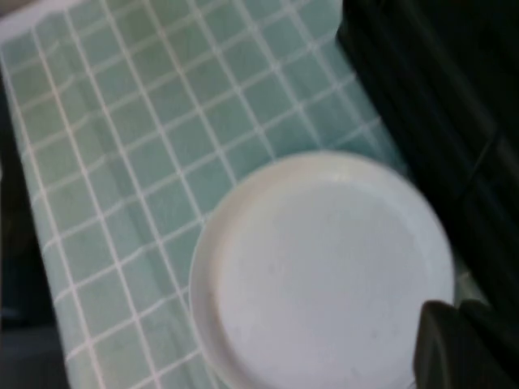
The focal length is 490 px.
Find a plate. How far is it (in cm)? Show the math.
Position in the image: (319, 259)
Edges: (190, 270), (452, 270)
Size in the image = 452 - 190 = 262 px
Actual size: about 19.2 cm
Depth = focal length * actual size / size in the image = 490 * 19.2 / 262 = 35.9 cm
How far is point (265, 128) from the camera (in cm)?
42.7
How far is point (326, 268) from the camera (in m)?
0.38
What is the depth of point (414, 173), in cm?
38.9
